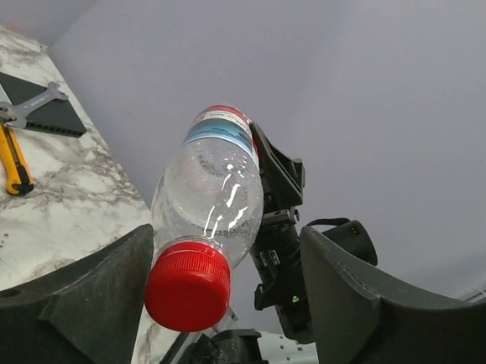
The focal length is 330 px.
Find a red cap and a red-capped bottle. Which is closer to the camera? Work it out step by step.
Red cap: at (189, 283), depth ≈ 11.3 cm
Red-capped bottle: at (207, 200), depth ≈ 15.4 cm
Comparison: 11.3 < 15.4
Closer: red cap
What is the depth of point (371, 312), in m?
0.067
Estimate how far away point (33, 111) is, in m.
0.564
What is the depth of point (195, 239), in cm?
13.2
